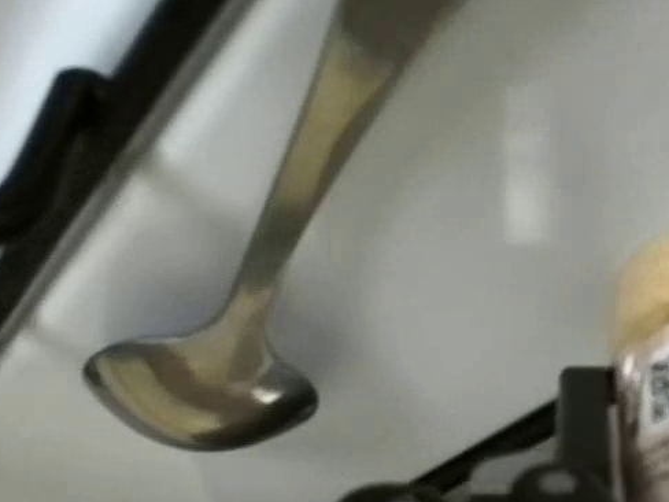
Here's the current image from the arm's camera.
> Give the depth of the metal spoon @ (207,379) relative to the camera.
19.3 centimetres
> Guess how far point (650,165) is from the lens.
14.6 centimetres
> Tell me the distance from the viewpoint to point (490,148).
14.9 centimetres
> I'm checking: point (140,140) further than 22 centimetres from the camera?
no
